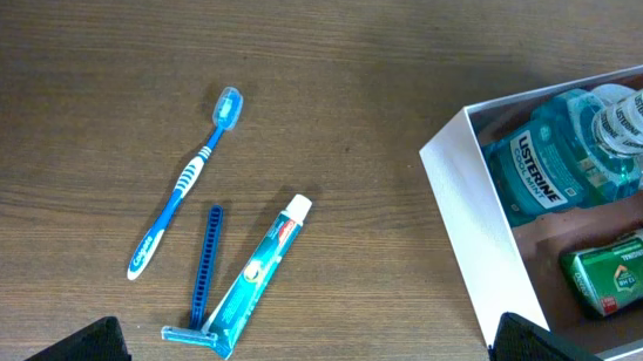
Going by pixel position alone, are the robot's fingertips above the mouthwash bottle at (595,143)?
no
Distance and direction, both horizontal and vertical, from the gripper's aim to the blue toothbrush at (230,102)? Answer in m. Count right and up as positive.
[-0.073, 0.002]
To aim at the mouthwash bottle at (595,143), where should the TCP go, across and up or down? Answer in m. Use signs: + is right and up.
[0.170, 0.004]
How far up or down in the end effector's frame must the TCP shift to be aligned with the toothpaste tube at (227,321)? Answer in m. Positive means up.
-0.149
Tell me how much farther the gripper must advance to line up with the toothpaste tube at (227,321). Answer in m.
0.160
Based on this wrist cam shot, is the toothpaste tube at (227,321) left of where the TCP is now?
yes
